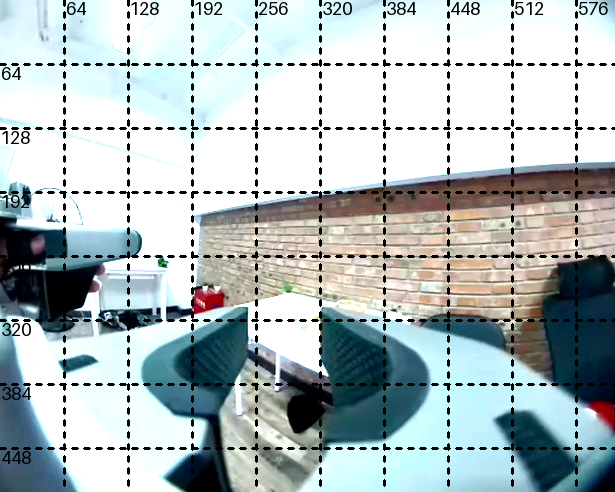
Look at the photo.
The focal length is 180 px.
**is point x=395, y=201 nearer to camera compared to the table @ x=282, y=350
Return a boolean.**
False

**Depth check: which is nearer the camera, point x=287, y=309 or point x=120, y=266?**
Point x=287, y=309

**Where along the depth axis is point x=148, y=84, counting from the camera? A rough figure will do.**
Approx. 1259 mm

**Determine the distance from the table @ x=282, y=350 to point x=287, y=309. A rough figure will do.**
Approx. 388 mm

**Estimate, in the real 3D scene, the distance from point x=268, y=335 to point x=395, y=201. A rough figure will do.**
Approx. 874 mm

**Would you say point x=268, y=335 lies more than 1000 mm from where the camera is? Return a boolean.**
False

